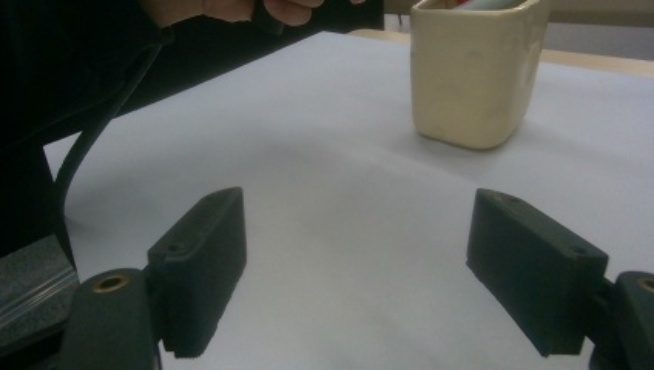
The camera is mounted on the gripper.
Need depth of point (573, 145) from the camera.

27.0 cm

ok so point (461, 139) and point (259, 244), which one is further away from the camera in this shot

point (461, 139)

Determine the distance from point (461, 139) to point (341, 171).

10.5 cm

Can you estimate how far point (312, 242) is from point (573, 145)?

22.5 cm

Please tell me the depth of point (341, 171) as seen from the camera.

29.6 cm

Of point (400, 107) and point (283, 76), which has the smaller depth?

point (400, 107)

